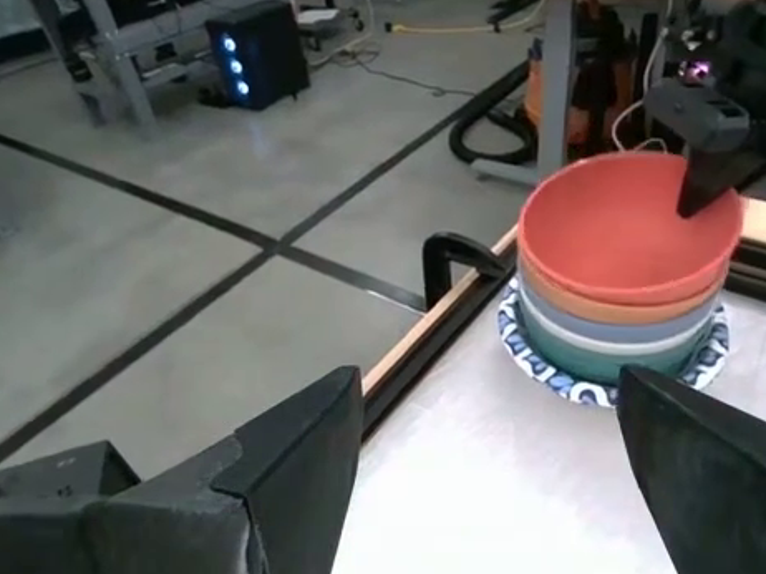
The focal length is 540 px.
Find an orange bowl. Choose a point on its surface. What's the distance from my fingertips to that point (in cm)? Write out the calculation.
Where the fingertips would meet: pixel (488, 392), depth ≈ 11.0 cm
Orange bowl: pixel (609, 243), depth ≈ 42.6 cm
Ahead = object depth − fingertip depth = 42.6 − 11.0 = 31.6 cm
Right of the fingertips ≈ 12.6 cm
Down from the fingertips ≈ -6.3 cm
Total distance = √(ahead² + right² + down²) = √(31.6² + 12.6² + (-6.3)²) = 34.6 cm
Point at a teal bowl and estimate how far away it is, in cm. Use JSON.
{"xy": [594, 367], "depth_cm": 40.1}
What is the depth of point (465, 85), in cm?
273.9
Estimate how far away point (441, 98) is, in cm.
264.7
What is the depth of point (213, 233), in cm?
192.8
